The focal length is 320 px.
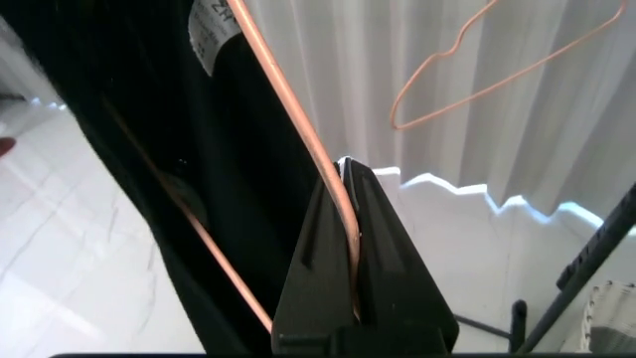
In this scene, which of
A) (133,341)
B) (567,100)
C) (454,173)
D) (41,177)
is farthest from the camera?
(41,177)

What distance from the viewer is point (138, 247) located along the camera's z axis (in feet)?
4.778

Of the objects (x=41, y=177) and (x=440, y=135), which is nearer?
(x=440, y=135)

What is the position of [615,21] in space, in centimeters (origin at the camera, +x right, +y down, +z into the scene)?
(76.2, -40.0, 80.8)

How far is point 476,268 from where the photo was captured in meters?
1.174

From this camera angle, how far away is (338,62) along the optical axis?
1276mm

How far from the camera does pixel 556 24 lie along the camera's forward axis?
0.864 m

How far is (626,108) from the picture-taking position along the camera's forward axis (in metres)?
0.927

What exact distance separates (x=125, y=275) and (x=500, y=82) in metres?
1.621

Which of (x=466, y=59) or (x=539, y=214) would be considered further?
(x=539, y=214)

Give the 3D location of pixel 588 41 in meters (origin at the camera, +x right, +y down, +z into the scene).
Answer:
(0.738, -0.372, 0.858)

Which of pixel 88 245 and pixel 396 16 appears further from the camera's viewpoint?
pixel 88 245

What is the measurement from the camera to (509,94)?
1053 millimetres

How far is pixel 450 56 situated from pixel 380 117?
0.388 m

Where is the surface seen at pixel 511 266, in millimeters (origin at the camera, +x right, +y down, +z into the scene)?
(711, 316, 1159)

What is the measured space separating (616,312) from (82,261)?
1.883 metres

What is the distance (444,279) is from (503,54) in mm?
782

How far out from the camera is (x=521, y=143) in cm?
112.9

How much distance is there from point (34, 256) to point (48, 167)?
2.395 ft

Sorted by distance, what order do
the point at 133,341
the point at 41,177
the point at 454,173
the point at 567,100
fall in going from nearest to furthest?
the point at 567,100 → the point at 133,341 → the point at 454,173 → the point at 41,177

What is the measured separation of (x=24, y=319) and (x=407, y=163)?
68.87 inches

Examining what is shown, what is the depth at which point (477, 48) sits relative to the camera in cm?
100.1

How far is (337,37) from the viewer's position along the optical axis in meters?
1.200
